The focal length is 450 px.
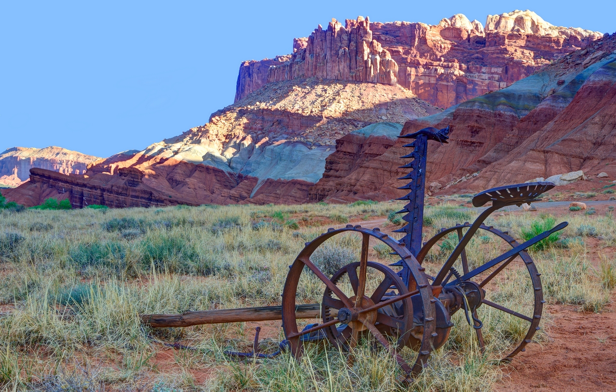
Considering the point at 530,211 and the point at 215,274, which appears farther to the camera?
the point at 530,211

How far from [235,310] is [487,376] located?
2.13 metres

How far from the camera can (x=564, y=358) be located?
390 centimetres

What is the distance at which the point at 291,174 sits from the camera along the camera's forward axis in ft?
220

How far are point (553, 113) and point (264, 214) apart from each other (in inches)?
1248

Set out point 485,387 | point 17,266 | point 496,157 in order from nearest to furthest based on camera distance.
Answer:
point 485,387
point 17,266
point 496,157

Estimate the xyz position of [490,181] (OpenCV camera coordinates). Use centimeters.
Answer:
(1367, -105, 3369)

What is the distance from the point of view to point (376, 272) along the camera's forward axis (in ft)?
22.6

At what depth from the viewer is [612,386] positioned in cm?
329

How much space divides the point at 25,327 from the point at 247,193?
207ft

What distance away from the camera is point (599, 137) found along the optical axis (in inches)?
1230

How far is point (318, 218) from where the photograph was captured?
57.3 feet

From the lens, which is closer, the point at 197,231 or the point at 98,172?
the point at 197,231

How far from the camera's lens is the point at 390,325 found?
131 inches

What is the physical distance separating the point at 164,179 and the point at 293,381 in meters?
70.9

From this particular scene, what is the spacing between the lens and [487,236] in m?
9.67

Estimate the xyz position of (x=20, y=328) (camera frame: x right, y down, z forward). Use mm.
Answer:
(-2510, 1156, 3918)

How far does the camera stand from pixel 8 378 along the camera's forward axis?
128 inches

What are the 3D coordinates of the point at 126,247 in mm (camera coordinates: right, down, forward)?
(-3219, 912, 7957)

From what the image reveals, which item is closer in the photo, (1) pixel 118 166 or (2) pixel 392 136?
(2) pixel 392 136

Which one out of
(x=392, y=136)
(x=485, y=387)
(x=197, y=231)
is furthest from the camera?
(x=392, y=136)

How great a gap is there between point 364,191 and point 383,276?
42778 millimetres

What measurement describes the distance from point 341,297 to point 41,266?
553 centimetres
